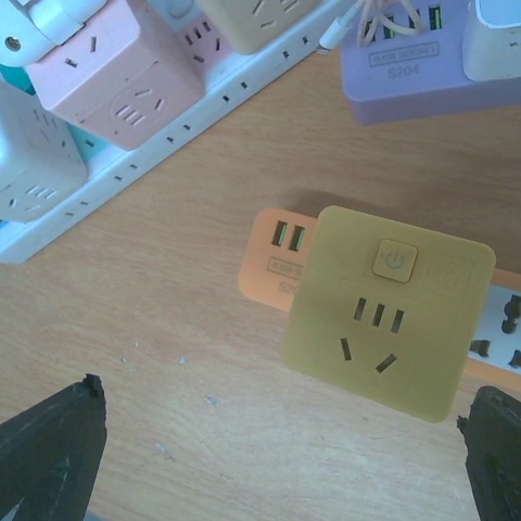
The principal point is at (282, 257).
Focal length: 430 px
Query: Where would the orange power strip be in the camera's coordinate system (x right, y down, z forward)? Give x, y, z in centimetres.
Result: [0.0, -1.1, 21.4]
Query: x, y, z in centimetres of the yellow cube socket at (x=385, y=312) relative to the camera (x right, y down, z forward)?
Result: [3.4, 1.8, 13.9]
